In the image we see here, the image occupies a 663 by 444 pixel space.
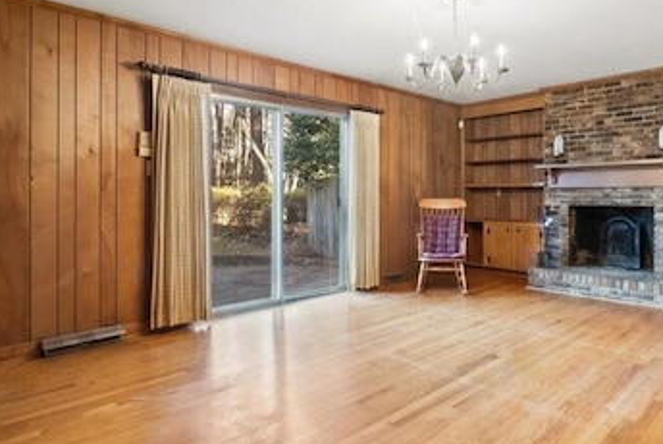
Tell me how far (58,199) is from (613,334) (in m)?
4.20

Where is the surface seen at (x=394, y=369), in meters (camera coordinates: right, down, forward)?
(0.42, 0.90, 2.92)

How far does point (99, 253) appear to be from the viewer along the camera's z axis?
12.2ft

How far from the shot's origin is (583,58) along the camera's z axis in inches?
163

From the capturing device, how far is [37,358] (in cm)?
345

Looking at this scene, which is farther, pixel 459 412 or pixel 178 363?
pixel 178 363

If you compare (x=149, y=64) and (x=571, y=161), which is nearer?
(x=149, y=64)

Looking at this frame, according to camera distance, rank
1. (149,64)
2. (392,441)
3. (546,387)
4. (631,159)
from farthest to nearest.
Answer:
1. (631,159)
2. (149,64)
3. (546,387)
4. (392,441)

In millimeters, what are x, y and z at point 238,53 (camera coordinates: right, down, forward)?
(-818, -1565, 4273)

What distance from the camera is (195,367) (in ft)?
10.4

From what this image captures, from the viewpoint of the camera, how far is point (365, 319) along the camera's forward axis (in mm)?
4105

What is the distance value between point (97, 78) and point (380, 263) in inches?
135

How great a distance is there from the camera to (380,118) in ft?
17.9

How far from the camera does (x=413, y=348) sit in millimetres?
3294

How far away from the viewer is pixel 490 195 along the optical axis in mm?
6568

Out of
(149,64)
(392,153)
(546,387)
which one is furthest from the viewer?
(392,153)

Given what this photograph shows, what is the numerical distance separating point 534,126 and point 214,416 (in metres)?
5.34

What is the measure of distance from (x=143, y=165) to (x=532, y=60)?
3674 mm

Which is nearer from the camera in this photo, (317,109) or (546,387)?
(546,387)

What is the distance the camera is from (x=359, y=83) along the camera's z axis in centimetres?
525

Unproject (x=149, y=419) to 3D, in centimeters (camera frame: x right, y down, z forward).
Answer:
(-85, 94, 247)

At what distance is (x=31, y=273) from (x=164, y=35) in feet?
6.61

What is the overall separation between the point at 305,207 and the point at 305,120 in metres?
0.92
